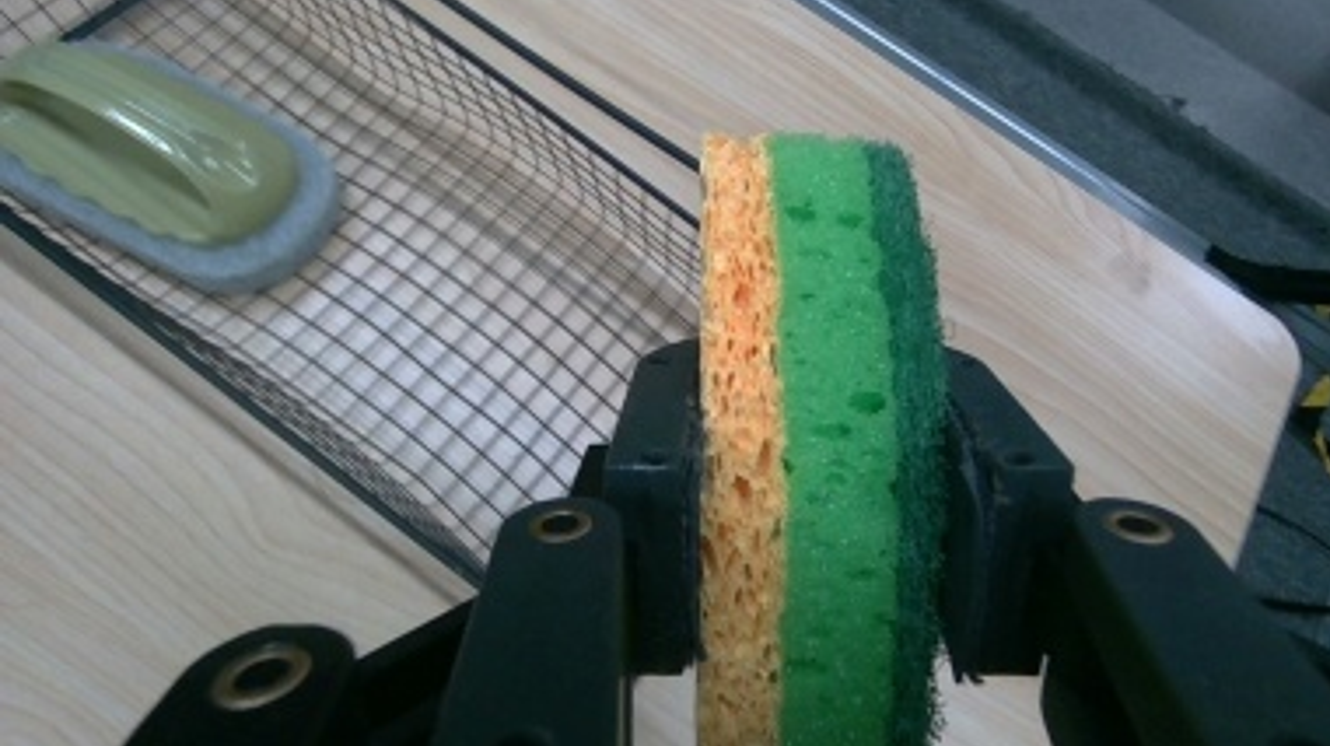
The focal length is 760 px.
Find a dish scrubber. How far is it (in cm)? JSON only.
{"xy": [145, 159], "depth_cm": 29.3}
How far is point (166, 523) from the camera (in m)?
0.284
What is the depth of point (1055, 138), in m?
1.187
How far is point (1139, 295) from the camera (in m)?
0.397
